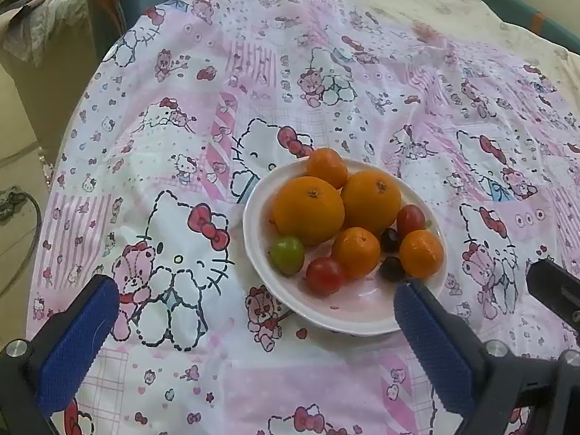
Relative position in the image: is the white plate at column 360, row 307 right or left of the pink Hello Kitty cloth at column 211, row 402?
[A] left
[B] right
B
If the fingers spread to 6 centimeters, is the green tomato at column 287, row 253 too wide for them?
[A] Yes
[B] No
B
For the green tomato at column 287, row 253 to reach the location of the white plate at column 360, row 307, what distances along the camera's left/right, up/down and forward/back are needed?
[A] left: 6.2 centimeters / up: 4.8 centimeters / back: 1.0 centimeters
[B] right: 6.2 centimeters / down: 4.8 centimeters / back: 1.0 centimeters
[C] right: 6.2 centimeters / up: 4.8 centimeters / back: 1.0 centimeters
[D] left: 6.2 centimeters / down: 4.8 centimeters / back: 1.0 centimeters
B
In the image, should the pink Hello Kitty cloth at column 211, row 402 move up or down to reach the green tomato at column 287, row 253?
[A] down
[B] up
B
